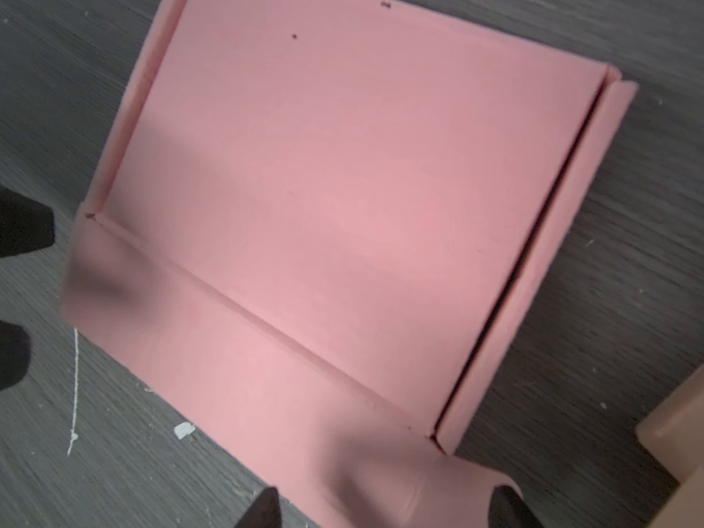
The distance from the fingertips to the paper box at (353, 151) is 3.6 inches.
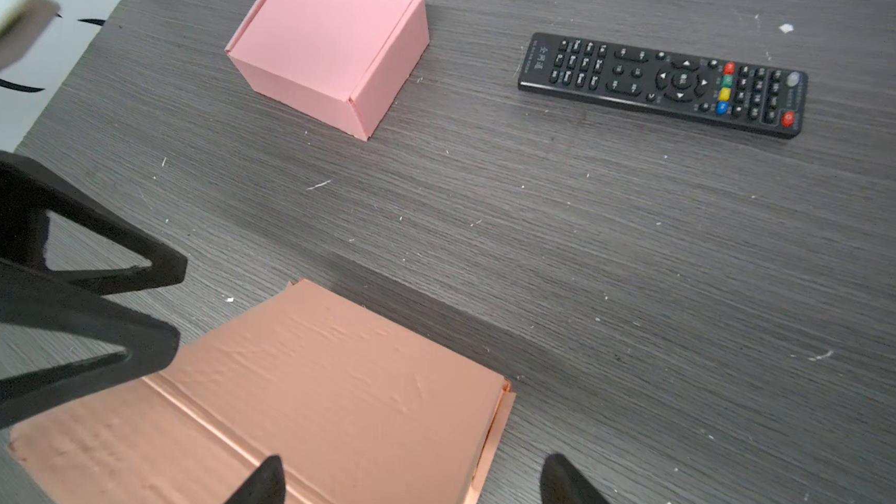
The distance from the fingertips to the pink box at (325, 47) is 12.0 inches.
